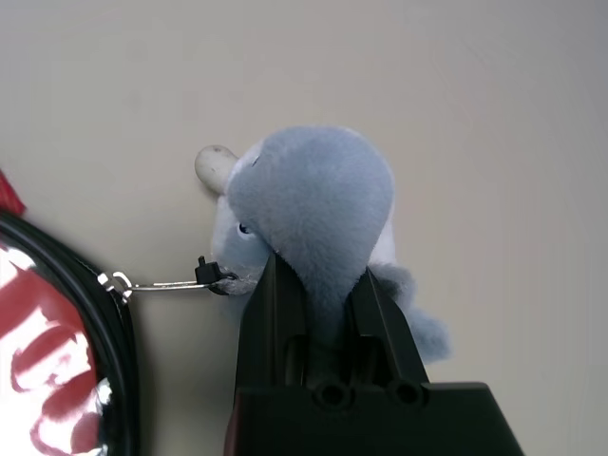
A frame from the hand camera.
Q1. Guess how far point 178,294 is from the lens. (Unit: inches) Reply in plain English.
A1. From where the picture was taken, point 178,294 is about 5.8 in away.

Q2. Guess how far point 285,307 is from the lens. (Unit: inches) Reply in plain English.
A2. From where the picture was taken, point 285,307 is about 3.7 in away.

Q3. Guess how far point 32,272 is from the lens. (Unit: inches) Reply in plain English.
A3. From where the picture was taken, point 32,272 is about 4.9 in away.

